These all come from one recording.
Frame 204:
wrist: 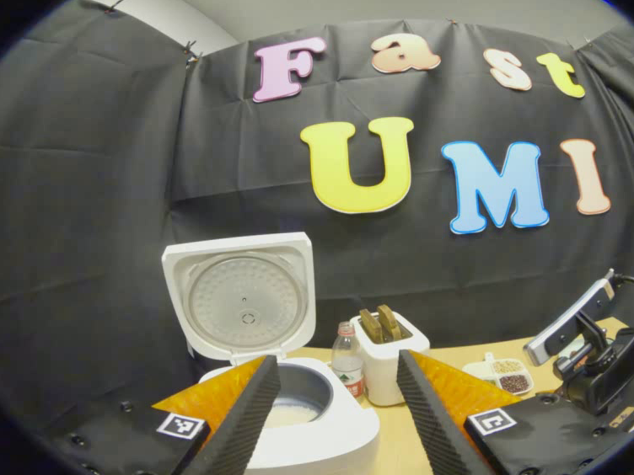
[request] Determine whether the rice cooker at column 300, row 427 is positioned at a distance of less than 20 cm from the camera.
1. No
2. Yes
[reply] 1
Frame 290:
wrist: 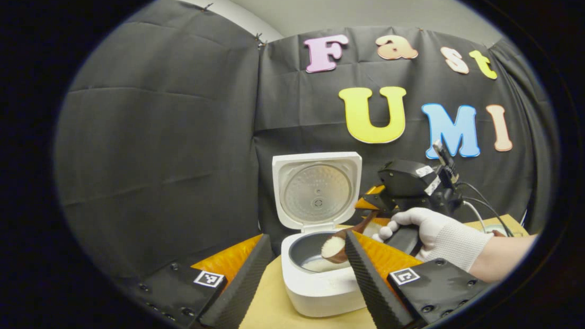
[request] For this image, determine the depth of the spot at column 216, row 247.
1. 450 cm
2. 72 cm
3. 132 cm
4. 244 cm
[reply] 2
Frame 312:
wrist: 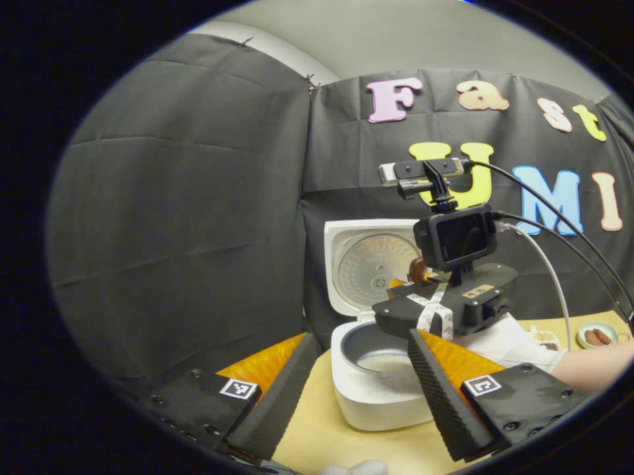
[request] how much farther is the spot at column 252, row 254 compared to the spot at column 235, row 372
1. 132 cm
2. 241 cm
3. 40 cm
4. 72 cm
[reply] 4
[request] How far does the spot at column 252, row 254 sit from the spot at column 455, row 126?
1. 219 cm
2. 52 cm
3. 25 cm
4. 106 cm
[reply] 4
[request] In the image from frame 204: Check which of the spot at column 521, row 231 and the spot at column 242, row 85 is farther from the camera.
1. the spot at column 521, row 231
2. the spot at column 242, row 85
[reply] 2
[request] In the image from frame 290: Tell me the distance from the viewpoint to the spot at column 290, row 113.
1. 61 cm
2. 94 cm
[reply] 2
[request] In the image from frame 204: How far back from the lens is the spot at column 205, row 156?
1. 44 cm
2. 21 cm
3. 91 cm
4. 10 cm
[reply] 3
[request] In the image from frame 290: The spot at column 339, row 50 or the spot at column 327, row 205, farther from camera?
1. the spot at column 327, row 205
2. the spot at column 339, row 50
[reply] 2
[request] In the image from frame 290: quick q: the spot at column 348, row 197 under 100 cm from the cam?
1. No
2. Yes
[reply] 2
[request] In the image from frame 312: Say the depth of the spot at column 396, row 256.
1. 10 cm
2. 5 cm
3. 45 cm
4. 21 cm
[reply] 3
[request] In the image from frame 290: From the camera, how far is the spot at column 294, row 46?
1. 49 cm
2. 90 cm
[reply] 2
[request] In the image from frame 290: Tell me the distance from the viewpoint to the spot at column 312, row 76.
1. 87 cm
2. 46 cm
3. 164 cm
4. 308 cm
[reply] 1
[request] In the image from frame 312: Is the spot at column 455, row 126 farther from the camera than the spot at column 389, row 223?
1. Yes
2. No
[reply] 1
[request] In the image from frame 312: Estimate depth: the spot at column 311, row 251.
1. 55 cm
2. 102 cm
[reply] 2
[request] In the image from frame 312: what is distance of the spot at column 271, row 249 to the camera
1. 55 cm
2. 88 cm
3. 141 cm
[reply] 2
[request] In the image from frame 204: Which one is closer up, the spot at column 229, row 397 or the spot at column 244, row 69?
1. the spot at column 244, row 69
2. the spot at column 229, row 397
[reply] 2
